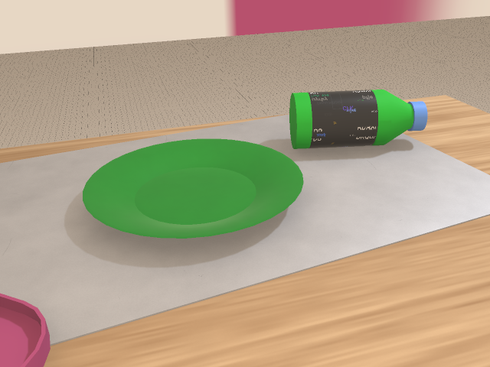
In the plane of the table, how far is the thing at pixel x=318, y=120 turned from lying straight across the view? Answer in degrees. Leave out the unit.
2
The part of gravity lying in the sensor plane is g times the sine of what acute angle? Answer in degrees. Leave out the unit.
63
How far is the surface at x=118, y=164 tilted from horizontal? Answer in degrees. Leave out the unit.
18
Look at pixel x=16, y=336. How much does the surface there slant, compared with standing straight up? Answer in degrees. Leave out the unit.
90
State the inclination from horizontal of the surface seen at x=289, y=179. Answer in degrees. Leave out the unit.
18
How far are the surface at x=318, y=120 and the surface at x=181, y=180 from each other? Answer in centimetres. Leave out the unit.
14.5
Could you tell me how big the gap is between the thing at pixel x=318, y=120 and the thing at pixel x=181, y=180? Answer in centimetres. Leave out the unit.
3.1
